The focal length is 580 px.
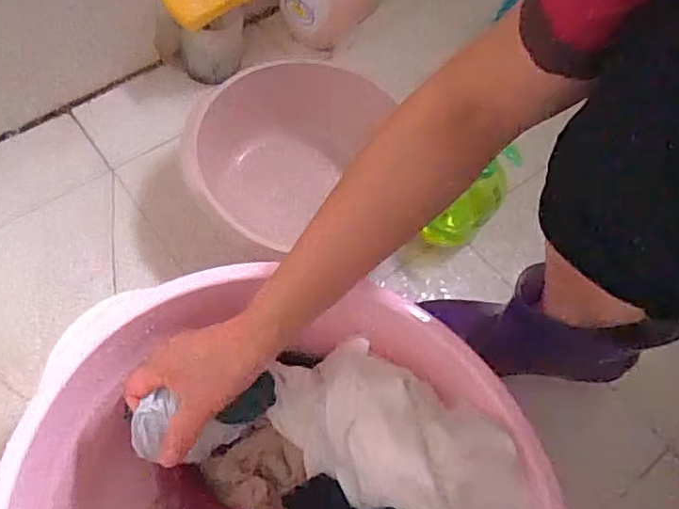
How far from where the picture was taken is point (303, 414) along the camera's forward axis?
20.53 inches

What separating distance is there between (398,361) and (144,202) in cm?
37.1

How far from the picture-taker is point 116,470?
52.2cm

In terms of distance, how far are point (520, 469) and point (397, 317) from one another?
0.448 ft

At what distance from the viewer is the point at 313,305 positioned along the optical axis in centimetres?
40.6

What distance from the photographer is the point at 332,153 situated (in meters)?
0.763

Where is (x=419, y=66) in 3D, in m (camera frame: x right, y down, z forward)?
(0.142, -0.346, 1.084)

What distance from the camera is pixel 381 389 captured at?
1.479ft

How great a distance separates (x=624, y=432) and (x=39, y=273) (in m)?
0.645

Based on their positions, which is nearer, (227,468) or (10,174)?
(227,468)

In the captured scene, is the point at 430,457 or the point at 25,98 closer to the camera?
the point at 430,457

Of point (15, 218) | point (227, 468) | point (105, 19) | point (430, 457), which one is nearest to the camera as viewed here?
point (430, 457)

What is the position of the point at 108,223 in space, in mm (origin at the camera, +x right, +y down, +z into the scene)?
(-276, -37, 657)

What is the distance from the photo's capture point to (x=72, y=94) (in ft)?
2.345

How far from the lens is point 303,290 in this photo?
401mm

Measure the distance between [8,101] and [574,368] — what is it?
28.10 inches

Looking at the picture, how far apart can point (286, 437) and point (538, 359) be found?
0.856 ft

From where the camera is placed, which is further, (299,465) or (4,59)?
(4,59)

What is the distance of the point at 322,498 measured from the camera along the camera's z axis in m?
0.482

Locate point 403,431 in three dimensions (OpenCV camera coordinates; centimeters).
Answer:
(4.2, 12.2, 42.0)

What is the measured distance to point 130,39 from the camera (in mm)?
716

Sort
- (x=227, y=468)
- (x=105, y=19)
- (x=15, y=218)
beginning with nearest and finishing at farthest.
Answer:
(x=227, y=468), (x=15, y=218), (x=105, y=19)

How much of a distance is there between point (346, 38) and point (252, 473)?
0.612 m
